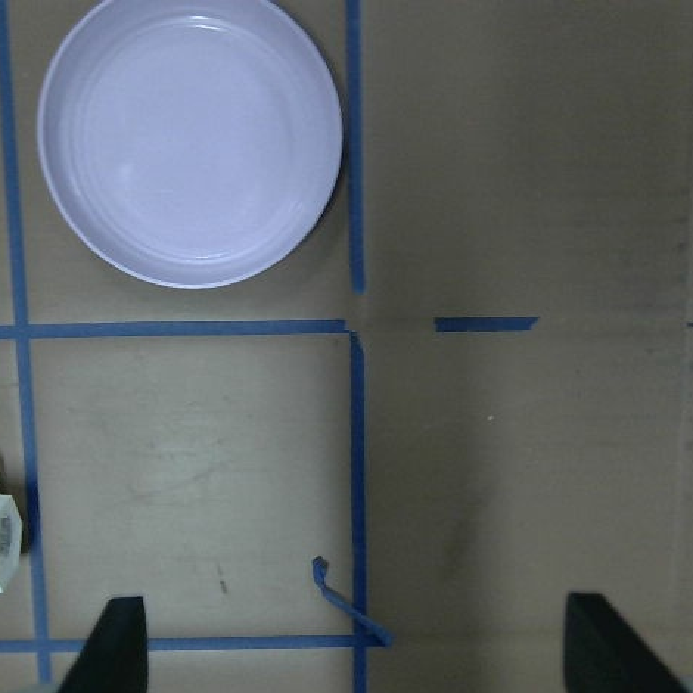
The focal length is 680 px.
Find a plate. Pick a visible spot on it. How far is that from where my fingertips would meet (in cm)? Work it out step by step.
Where the fingertips would meet: pixel (358, 601), depth ≈ 16.0 cm
Plate: pixel (189, 117), depth ≈ 46.7 cm
Ahead = object depth - fingertip depth = 46.7 - 16.0 = 30.7 cm
Right of the fingertips ≈ -9.3 cm
Down from the fingertips ≈ -22.0 cm
Total distance = √(ahead² + right² + down²) = √(30.7² + (-9.3)² + (-22.0)²) = 38.9 cm
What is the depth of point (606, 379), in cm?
49.6
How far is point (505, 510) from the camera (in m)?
0.507
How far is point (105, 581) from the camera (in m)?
0.511
